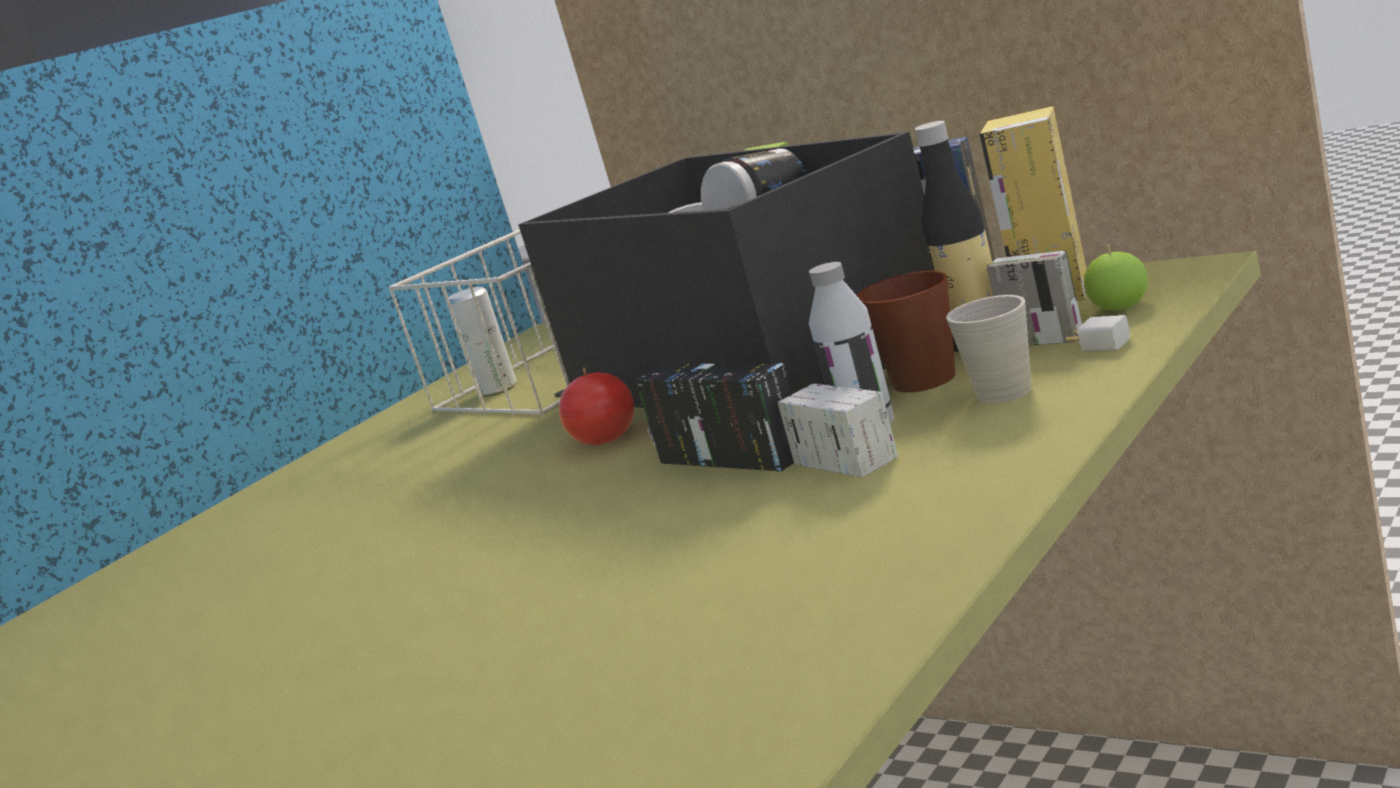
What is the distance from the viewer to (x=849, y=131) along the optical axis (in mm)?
2037

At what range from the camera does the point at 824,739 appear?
33.20 inches

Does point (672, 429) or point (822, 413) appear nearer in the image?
point (822, 413)

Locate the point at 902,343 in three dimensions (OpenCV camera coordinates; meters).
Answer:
(0.194, -0.048, 1.357)

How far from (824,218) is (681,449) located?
10.72 inches

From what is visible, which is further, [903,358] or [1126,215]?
[1126,215]

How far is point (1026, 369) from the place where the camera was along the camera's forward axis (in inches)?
50.56

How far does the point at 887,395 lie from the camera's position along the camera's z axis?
1317 mm

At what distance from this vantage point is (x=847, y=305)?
1.282 meters

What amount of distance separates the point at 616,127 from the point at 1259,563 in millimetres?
1163

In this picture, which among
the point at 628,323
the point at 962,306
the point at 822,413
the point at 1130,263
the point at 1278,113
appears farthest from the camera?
the point at 1278,113

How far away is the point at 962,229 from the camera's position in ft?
4.615

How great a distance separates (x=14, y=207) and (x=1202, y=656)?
166.5 centimetres

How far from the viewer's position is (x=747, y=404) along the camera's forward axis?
1271mm

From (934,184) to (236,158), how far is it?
0.871 meters

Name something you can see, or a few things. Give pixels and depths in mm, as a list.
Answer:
- box [1040,293]: 1386 mm

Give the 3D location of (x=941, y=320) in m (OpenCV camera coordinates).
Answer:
(0.231, -0.070, 1.357)

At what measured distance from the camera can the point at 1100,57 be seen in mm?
1795
